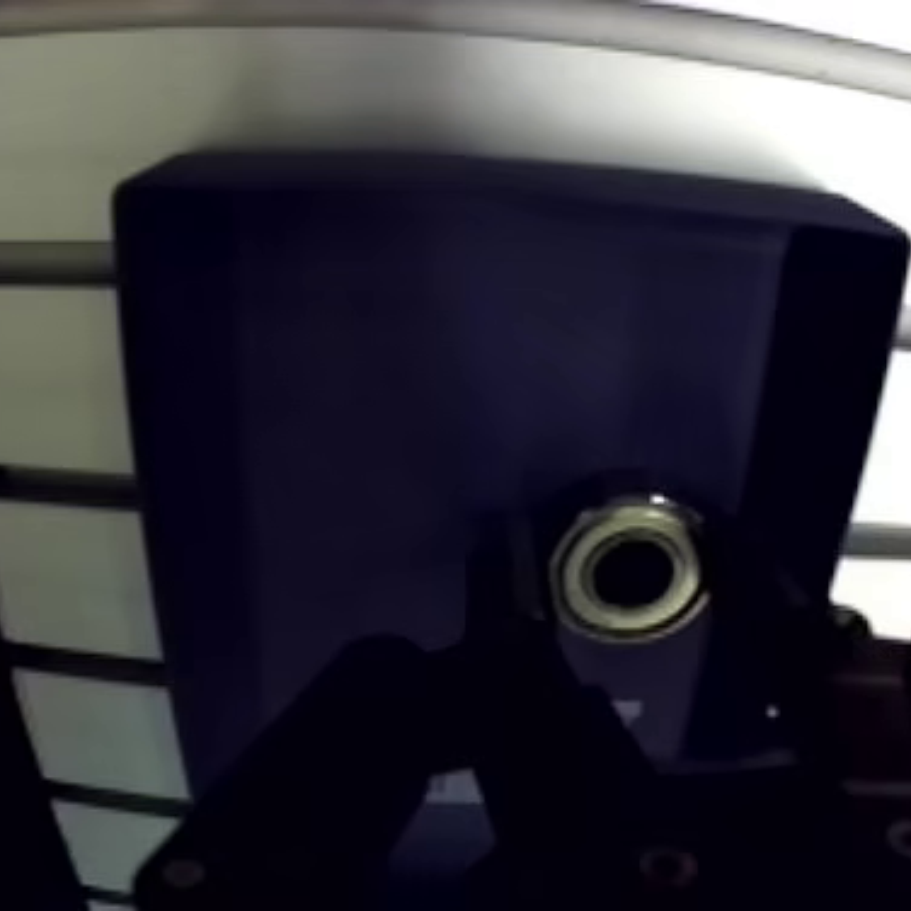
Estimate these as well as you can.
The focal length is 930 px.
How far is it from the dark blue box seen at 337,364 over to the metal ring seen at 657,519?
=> Around 6.7 centimeters
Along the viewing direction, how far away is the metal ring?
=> Around 17.4 centimeters
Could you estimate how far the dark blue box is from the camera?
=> Around 17.0 centimeters
